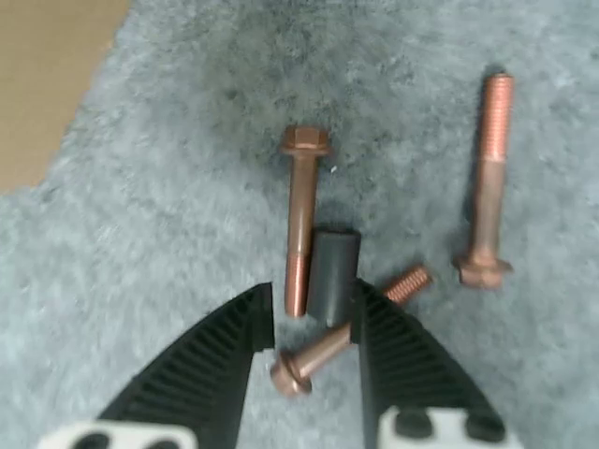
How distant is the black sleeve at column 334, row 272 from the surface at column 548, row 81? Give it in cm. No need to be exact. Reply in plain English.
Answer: ~10 cm
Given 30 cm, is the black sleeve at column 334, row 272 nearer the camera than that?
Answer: yep
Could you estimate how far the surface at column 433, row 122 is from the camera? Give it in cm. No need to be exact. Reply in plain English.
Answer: The depth is 16 cm.
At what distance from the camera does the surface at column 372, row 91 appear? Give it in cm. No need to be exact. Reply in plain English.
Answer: Roughly 16 cm from the viewpoint.
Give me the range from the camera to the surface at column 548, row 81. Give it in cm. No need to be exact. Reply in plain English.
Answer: It's roughly 15 cm from the lens.
